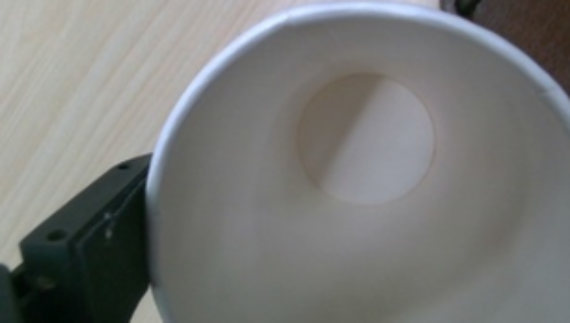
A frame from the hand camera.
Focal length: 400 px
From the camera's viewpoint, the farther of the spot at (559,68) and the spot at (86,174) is the spot at (86,174).
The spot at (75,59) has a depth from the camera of 20.9 cm.
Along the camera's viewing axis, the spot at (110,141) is 20.8 cm out.
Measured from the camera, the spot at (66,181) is 21.5 cm away.
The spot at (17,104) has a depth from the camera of 21.8 cm.
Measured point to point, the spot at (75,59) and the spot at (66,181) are 6.5 cm apart.
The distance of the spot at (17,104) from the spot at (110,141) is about 5.9 cm.
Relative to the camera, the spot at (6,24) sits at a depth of 21.6 cm.
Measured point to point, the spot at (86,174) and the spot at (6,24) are 9.3 cm apart.
